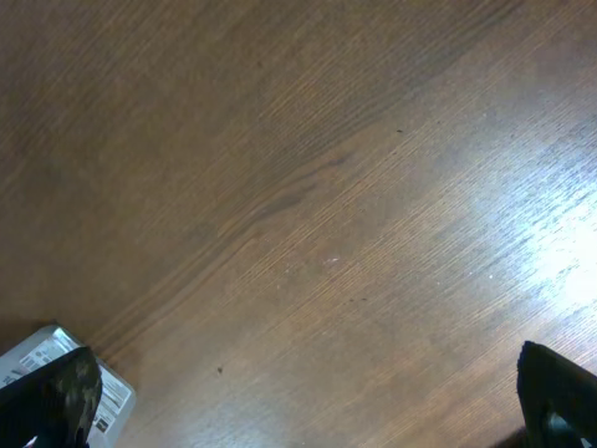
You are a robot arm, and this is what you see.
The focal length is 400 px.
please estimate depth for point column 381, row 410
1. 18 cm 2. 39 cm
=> 2
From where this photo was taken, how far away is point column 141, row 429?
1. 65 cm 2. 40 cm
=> 2
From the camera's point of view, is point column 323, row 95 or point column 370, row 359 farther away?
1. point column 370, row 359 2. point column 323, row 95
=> 1
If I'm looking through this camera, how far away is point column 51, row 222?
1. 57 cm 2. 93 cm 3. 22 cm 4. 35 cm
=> 4
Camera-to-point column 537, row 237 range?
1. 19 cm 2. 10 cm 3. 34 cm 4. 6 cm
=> 3
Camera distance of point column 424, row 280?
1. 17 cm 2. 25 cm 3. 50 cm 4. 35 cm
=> 4
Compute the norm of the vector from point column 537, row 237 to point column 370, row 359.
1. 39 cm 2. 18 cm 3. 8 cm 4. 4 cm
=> 2
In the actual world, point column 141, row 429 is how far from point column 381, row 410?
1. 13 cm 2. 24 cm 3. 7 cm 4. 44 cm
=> 2
